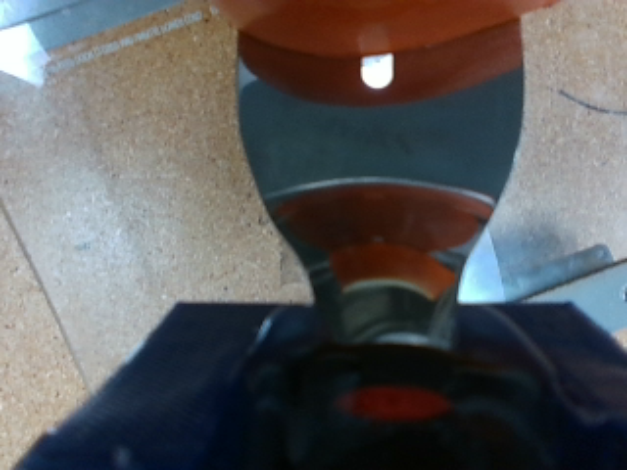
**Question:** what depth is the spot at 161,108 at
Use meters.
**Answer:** From the viewpoint of this photo, the spot at 161,108 is 0.250 m away.

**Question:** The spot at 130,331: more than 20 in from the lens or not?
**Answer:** Nope.

